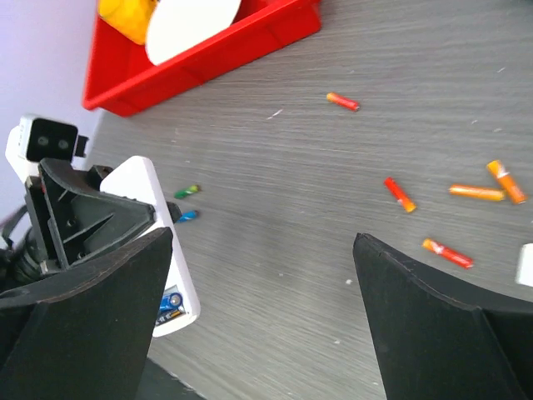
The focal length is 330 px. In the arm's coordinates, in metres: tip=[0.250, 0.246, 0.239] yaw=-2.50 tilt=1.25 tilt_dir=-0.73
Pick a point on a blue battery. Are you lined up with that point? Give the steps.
Blue battery: at (171, 302)
Going straight down, the gripper lands at: (376, 278)
Error right in the picture: about -0.095 m
Error up in the picture: about -0.027 m
Picture right, in the arm's axes = (cos(yaw), sin(yaw)) = (cos(-2.50), sin(-2.50)) = (-0.801, -0.598)
Picture up, in the arm's axes = (-sin(yaw), cos(yaw)) = (0.598, -0.801)
Move = error right * picture right + error up * picture up = -0.095 * (-0.801, -0.598) + (-0.027) * (0.598, -0.801) = (0.060, 0.078) m
Target = tip + move = (0.250, 0.246) + (0.060, 0.078) = (0.310, 0.324) m
Distance to move = sqrt(0.060^2 + 0.078^2) = 0.098 m
Lined up (within 0.02 m)? 0.098 >= 0.02, so no
